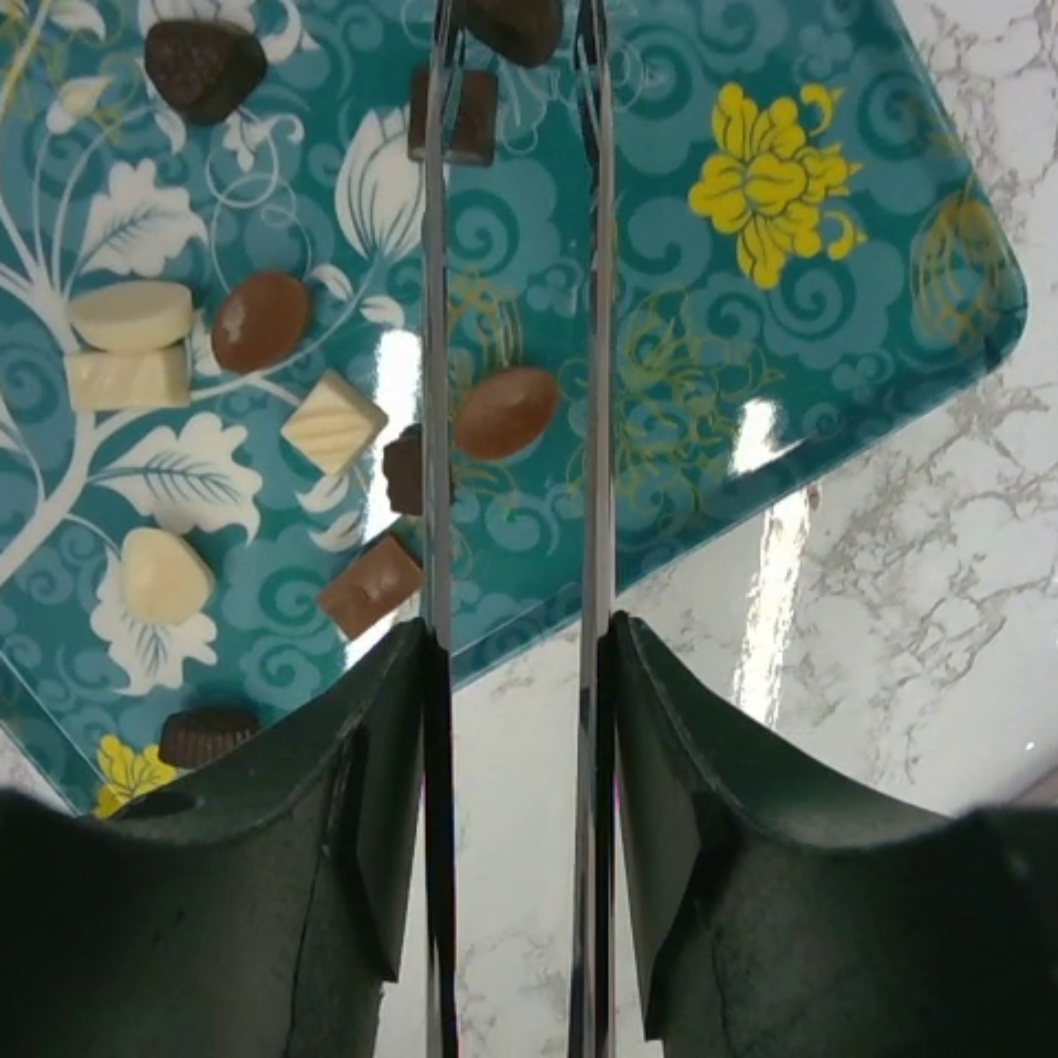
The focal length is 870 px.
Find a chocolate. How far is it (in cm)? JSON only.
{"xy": [208, 67], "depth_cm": 25.4}
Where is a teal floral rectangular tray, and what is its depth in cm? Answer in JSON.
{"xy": [818, 281], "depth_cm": 28.0}
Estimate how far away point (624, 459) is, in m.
0.296
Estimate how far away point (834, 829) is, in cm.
6.4
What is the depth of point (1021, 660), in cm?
31.6
